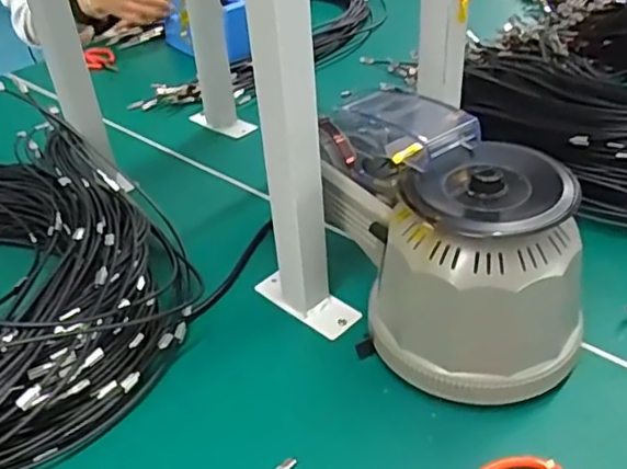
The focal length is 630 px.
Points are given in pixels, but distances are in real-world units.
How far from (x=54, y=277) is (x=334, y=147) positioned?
0.26 meters

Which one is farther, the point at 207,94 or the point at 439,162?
the point at 207,94

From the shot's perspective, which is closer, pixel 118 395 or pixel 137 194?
pixel 118 395

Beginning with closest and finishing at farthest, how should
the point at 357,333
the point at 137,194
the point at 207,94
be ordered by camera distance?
the point at 357,333
the point at 137,194
the point at 207,94

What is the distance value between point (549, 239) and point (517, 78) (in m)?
0.37

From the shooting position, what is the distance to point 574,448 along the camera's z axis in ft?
1.37

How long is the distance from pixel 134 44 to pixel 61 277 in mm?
761

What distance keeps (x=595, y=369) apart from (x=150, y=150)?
1.874 ft

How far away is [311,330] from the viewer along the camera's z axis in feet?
1.75

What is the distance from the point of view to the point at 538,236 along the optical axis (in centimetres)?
41.1

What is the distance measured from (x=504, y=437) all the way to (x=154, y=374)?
0.27 metres

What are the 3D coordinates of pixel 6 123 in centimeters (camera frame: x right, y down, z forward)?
(-49.3, -17.8, 100.7)

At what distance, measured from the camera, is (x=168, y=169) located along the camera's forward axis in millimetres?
761

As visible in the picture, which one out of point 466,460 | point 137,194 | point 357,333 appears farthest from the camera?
point 137,194

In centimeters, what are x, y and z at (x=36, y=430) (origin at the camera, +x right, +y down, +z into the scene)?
(-20.1, 14.2, 45.6)

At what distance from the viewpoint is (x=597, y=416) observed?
43.6 centimetres

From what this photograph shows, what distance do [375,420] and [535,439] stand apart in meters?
0.11

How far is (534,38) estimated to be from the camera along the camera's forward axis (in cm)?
89.6

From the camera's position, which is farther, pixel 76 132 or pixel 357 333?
pixel 76 132

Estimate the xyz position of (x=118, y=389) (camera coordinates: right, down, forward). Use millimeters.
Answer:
(-147, 117, 474)

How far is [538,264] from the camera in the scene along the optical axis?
408mm

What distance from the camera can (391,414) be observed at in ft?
1.51

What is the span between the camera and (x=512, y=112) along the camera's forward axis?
26.93 inches
